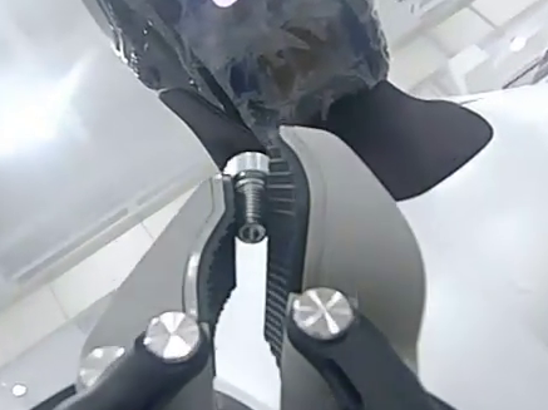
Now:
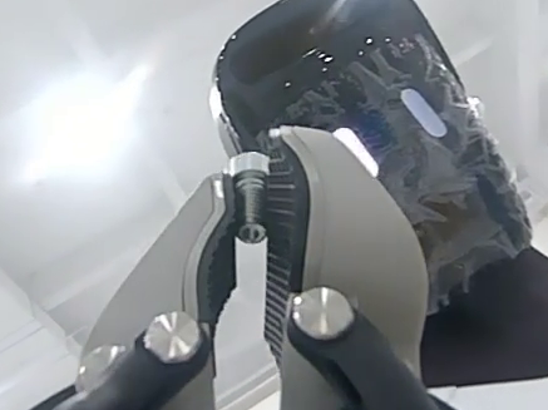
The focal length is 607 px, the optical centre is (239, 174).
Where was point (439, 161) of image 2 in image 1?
out of view
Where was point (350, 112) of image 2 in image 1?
out of view
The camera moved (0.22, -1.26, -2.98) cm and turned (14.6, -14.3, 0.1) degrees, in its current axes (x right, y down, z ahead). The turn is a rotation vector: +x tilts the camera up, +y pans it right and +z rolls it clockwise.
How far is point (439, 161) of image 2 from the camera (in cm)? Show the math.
Same point in image 1: out of view, so can't triangulate
Estimated depth ≈ 35.8 cm
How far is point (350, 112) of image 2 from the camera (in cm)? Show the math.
Same point in image 1: out of view, so can't triangulate
Estimated depth ≈ 36.5 cm
